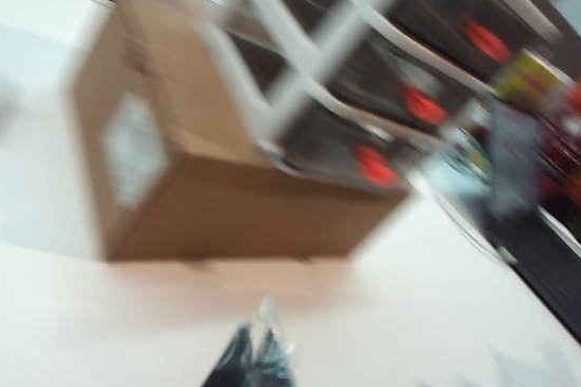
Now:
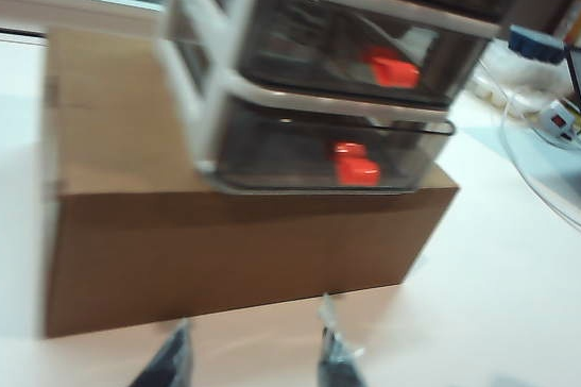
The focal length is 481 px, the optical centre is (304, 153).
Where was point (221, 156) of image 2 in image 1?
[288, 144]
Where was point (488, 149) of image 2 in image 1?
hidden
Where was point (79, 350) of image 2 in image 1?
[133, 275]
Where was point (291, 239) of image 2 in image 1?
[302, 213]
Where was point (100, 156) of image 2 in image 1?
[191, 122]
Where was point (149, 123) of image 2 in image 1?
[213, 98]
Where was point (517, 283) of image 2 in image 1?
[429, 273]
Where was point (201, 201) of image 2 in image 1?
[261, 174]
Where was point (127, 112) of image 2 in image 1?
[195, 84]
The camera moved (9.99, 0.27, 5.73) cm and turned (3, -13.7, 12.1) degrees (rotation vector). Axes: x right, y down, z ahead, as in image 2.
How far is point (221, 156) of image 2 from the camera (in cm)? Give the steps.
In image 1: (288, 144)
Lens distortion: small
Without the rotation = (288, 144) rotated by (-3, 13.7, -12.1) degrees = (405, 160)
Parallax in x = 405 - 221 = 184 px
Pixels from centre = 405 - 304 = 101 px
Depth = (focal length · move right - pixels from centre · move ahead) / parallax = (481 · 9.99 - 101 · 5.73) / 184 = (4805.19 - 578.73) / 184 = 4226.46 / 184 = 23.0 cm
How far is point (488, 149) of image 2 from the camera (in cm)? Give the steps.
In image 1: hidden, so can't triangulate
Depth by eye ≈ 65.5 cm
